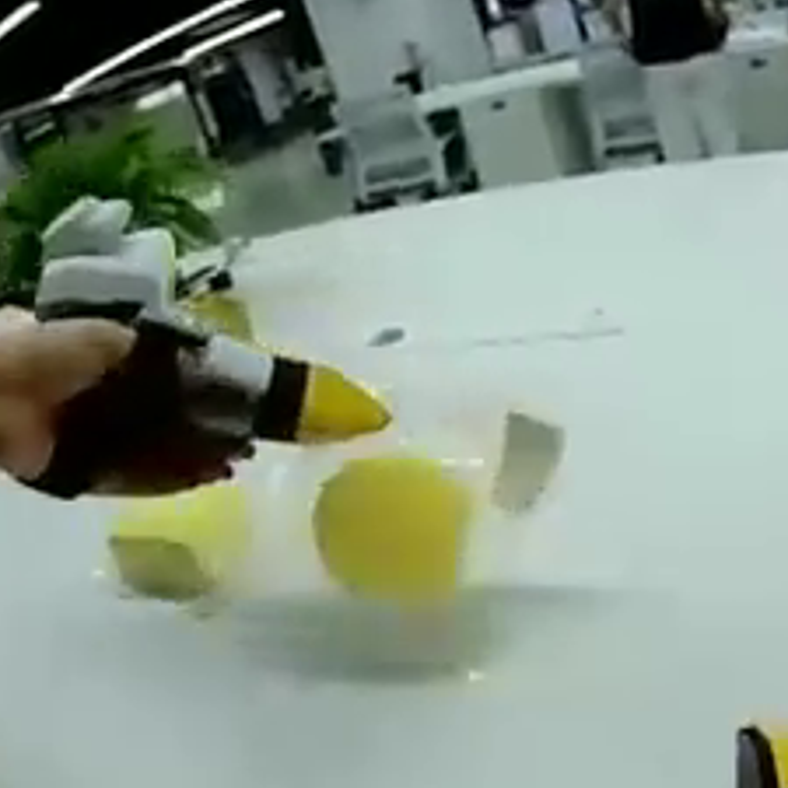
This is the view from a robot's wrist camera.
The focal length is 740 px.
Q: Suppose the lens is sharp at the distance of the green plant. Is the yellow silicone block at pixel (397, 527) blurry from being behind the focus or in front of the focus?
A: in front of the focus
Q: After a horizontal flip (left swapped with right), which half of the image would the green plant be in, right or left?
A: right
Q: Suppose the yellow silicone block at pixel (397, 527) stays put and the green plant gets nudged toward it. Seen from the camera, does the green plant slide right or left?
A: right
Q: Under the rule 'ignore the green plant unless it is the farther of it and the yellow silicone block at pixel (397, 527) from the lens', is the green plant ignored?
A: no
